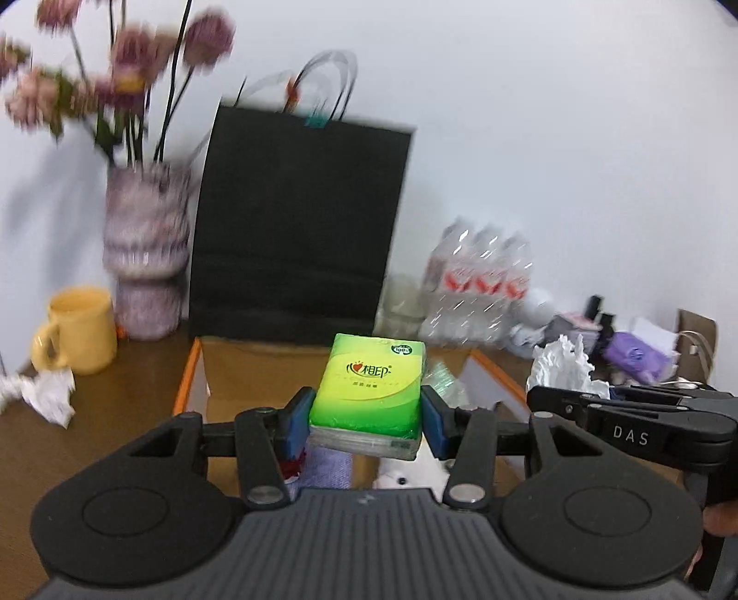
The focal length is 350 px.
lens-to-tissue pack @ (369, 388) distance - 5.7 inches
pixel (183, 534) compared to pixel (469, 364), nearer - pixel (183, 534)
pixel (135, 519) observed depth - 1.7 inches
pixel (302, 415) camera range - 4.7 inches
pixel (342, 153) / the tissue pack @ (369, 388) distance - 13.2 inches
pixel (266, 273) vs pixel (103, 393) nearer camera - pixel (103, 393)
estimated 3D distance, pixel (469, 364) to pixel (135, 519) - 16.5 inches
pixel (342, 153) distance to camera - 15.5 inches
